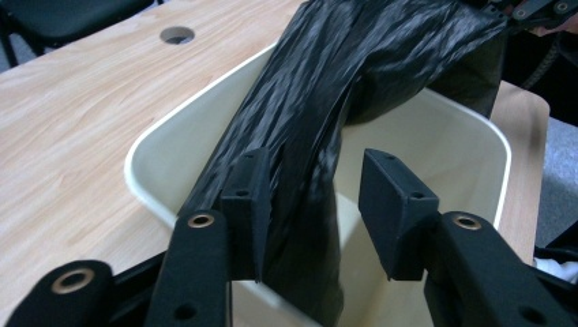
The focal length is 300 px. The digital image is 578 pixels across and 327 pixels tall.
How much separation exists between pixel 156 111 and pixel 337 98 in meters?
0.27

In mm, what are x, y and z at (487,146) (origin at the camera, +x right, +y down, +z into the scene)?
(116, -10, 172)

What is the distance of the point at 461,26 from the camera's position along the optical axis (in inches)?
6.48

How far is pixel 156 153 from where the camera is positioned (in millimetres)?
148

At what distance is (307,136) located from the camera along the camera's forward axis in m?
0.14

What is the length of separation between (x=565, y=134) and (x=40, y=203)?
1.82 meters

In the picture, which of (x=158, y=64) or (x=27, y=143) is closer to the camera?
(x=27, y=143)

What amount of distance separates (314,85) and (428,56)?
6.4 centimetres

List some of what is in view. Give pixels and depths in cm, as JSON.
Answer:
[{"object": "bin", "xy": [171, 150], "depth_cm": 15.8}]

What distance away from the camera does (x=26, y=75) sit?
1.166ft

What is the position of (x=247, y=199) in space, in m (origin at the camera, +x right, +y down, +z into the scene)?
(-0.010, 0.009, 0.073)

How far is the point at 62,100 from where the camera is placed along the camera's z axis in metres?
0.34

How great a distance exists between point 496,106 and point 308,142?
0.41 m

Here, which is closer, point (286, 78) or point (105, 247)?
point (286, 78)

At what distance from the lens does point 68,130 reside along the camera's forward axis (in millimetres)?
313

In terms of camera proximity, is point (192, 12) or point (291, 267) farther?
point (192, 12)

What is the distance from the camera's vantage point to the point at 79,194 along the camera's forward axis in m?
0.27

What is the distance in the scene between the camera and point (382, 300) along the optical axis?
0.23m
